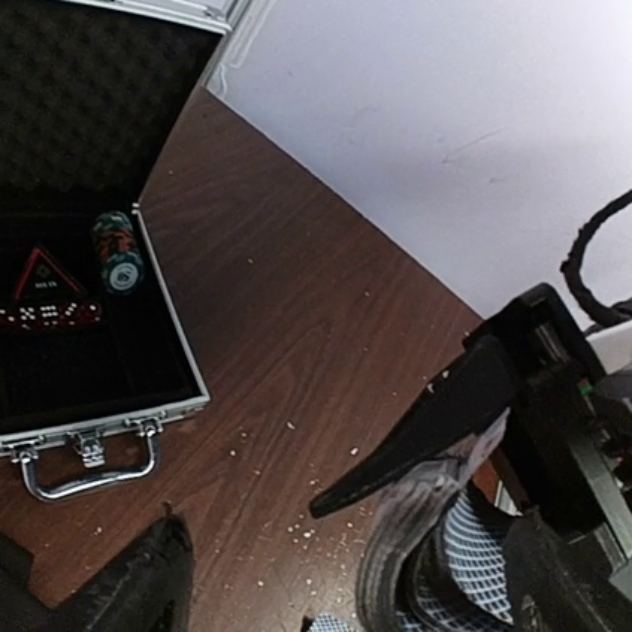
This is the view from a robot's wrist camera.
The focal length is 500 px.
Would moving the gripper 10 inches in its pointing direction leave it still before the metal case seen at [85, 434]? True or false? false
is the gripper right of the metal case seen at [85, 434]
True or false? true
